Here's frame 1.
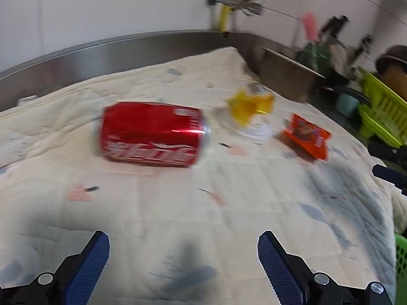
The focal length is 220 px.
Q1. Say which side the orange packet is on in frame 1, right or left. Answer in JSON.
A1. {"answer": "right"}

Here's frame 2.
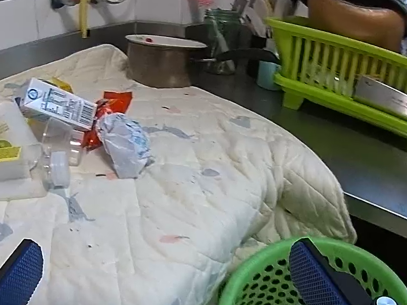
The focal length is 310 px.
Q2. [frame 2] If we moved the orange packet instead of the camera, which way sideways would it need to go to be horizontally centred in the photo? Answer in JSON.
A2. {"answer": "right"}

